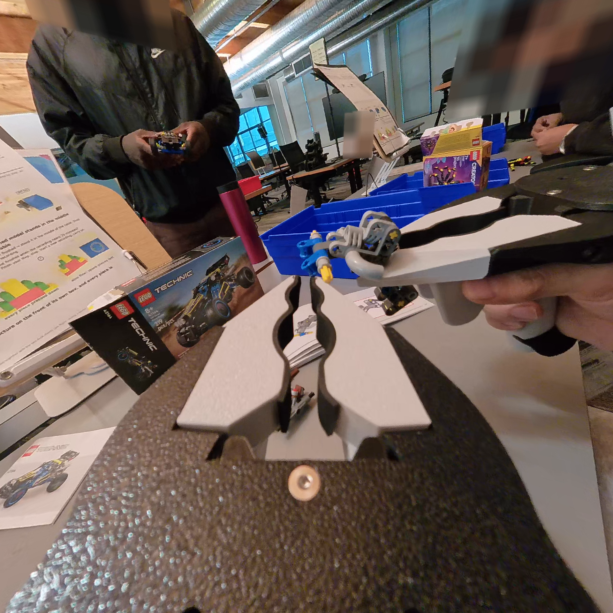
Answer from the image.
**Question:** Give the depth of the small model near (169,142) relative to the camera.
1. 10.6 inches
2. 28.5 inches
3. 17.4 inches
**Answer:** 2. 28.5 inches

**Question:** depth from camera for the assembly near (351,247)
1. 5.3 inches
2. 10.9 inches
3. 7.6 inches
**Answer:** 1. 5.3 inches

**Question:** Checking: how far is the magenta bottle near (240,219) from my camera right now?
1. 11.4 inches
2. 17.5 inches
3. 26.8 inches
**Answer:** 3. 26.8 inches

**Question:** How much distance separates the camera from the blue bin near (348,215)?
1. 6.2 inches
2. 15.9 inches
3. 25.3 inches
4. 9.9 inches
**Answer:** 3. 25.3 inches

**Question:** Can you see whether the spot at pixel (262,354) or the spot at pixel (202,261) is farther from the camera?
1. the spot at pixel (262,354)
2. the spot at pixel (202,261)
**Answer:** 2. the spot at pixel (202,261)

